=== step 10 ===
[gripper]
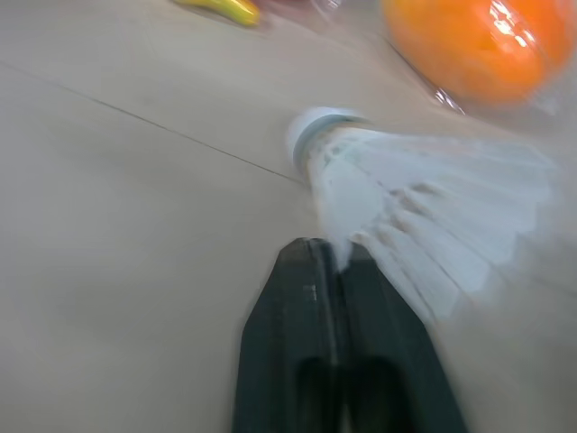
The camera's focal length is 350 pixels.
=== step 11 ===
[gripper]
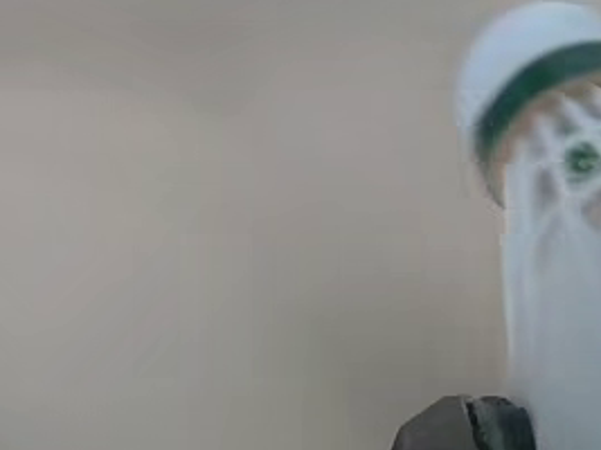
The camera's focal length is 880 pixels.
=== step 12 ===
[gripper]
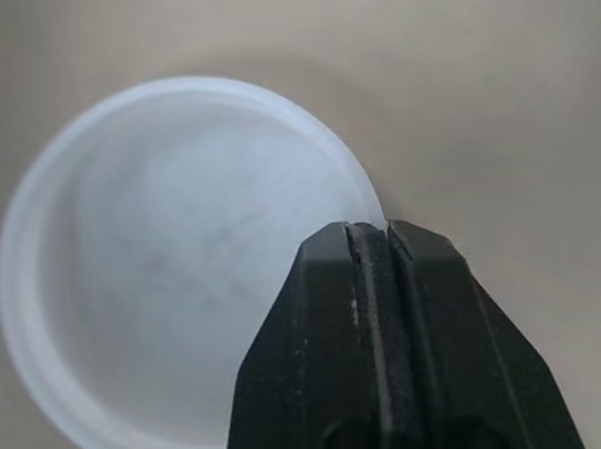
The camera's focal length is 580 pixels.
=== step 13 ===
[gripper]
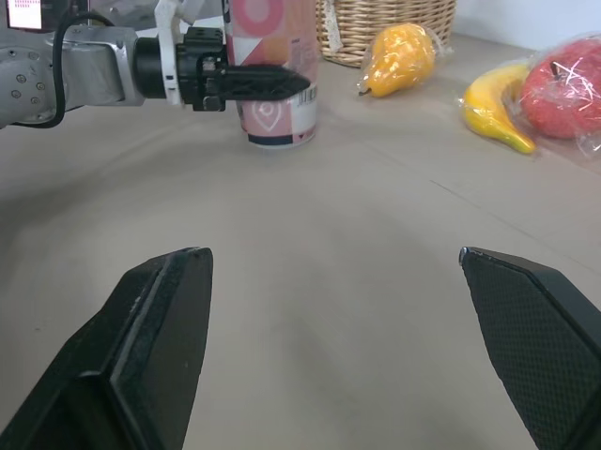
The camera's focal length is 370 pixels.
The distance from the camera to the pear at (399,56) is 372 millimetres.
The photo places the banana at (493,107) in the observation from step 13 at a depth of 329 millimetres.
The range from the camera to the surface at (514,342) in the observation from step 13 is 78 millimetres.
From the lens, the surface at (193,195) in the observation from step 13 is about 275 millimetres away.
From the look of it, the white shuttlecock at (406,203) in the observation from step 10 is 109 millimetres from the camera.
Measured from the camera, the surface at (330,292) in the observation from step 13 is 192 millimetres away.
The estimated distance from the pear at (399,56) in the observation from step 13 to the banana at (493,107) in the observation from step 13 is 107 millimetres.
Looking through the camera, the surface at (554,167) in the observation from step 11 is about 99 millimetres away.
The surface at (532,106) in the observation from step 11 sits 105 millimetres from the camera.
